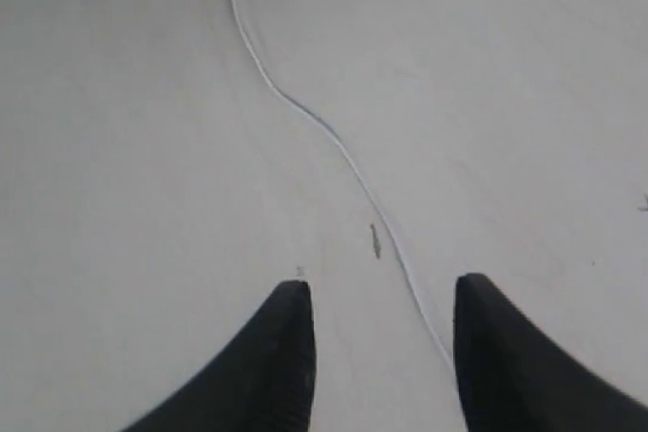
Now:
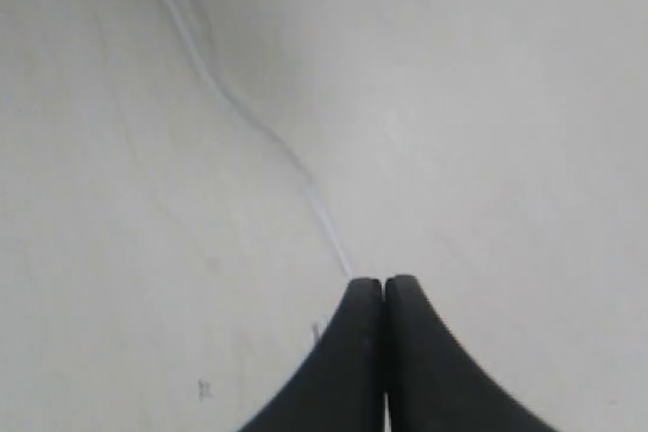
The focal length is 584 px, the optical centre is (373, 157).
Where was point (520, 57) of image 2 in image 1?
[504, 39]
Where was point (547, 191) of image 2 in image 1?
[532, 129]
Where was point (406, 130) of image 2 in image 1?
[428, 97]
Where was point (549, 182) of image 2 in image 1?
[533, 123]
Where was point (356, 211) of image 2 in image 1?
[397, 154]
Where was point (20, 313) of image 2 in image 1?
[183, 238]
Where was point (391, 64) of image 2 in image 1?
[414, 54]
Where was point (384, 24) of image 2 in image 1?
[407, 27]
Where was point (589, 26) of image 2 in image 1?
[552, 13]
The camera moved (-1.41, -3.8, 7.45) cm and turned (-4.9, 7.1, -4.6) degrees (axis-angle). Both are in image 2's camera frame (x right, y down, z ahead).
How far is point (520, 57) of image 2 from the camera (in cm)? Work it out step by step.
Match in image 1: (504, 39)
Lens distortion: small
Corrected for the turn = (504, 39) rotated by (4.9, -7.1, 4.6) degrees = (443, -3)
Shift in x = 443 − 520 = -77 px
Pixels from centre = 443 − 373 = 70 px
Depth = (focal length × move right − pixels from centre × move ahead) / shift = (584 × (-1.41) − 70 × 7.45) / (-77) = (-823.44 − 521.5) / (-77) = -1344.94 / (-77) = 17.5 cm
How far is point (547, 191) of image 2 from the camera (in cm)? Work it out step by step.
Match in image 1: (532, 129)
Lens distortion: small
Corrected for the turn = (532, 129) rotated by (4.9, -7.1, 4.6) degrees = (461, 90)
Shift in y = 90 − 191 = -101 px
Pixels from centre = 90 − 157 = -67 px
Depth = (focal length × move down − pixels from centre × move ahead) / shift = (584 × (-3.8) − (-67) × 7.45) / (-101) = (-2219.2 − (-499.15)) / (-101) = -1720.05 / (-101) = 17.0 cm
